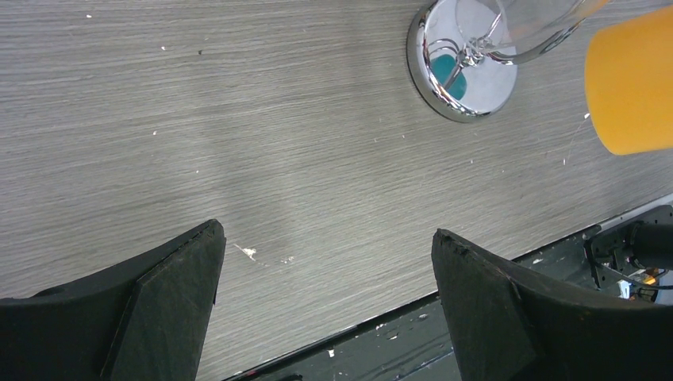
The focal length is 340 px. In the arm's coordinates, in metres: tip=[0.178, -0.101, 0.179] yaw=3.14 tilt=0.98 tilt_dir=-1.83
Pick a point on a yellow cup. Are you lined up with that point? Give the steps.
Yellow cup: at (629, 53)
Going straight down, the gripper lands at: (263, 223)
Gap right in the image: about 0.165 m
Gap up in the image: about 0.096 m
Image right, in the arm's axes = (cos(yaw), sin(yaw)) = (cos(3.14), sin(3.14)) = (-1.000, 0.002)
Image up, in the arm's axes = (-sin(yaw), cos(yaw)) = (-0.002, -1.000)
Move = gap right * image right + gap up * image up = 0.165 * (-1.000, 0.002) + 0.096 * (-0.002, -1.000) = (-0.165, -0.096) m
New position = tip + move = (0.178, -0.101) + (-0.165, -0.096) = (0.013, -0.197) m
Distance to move = sqrt((-0.165)^2 + (-0.096)^2) = 0.191 m
Lined up (within 0.02 m)? 0.191 >= 0.02, so no
